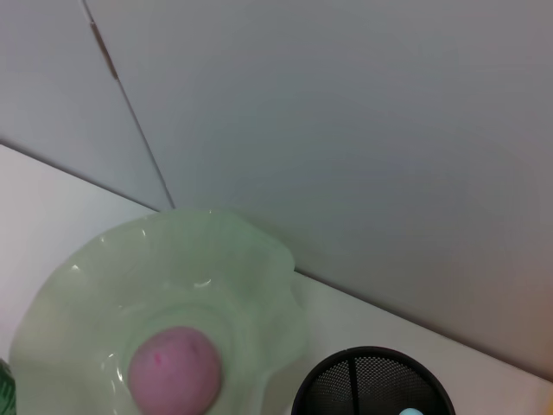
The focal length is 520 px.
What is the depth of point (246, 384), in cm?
37.4
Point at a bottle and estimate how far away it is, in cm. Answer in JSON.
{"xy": [6, 379], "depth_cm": 35.4}
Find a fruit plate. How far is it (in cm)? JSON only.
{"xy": [204, 271], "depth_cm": 45.1}
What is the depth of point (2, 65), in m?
0.500
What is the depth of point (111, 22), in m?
0.353
